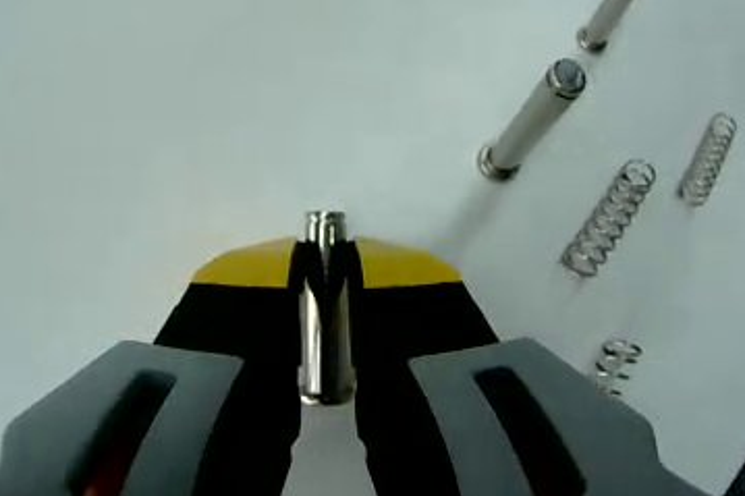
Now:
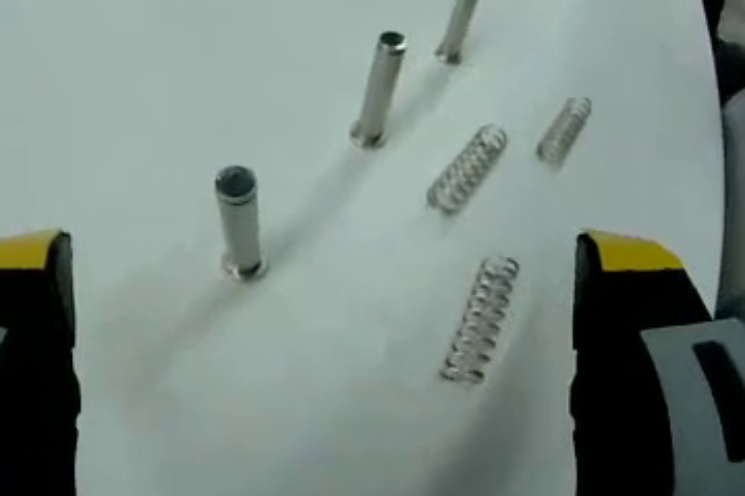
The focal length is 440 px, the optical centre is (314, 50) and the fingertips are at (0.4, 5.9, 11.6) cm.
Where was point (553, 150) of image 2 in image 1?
[695, 189]
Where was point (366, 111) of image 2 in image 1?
[505, 140]
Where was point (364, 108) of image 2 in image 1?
[502, 137]
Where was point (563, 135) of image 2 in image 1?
[707, 170]
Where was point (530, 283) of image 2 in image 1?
[648, 369]
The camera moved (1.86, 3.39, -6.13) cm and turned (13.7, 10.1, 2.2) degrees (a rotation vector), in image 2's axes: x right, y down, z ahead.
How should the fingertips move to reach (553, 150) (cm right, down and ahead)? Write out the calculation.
In image 1: (695, 189)
Lens distortion: too large to triangulate
Depth by eye ≈ 19.6 cm
Right of the camera ≈ 12.1 cm
Down from the camera ≈ 5.1 cm
Offset = (right, down, depth) - fingertips = (12.1, 5.1, 19.6) - (0.4, 5.9, 11.6) = (11.7, -0.8, 8.0) cm
Would the fingertips close on that exact spot? no
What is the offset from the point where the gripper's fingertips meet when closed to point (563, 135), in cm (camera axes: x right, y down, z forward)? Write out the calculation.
In image 1: (707, 170)
Lens distortion: too large to triangulate
Depth by eye ≈ 20.3 cm
Right of the camera ≈ 13.2 cm
Down from the camera ≈ 4.5 cm
Offset = (right, down, depth) - fingertips = (13.2, 4.5, 20.3) - (0.4, 5.9, 11.6) = (12.8, -1.4, 8.7) cm
Would the fingertips close on that exact spot? no
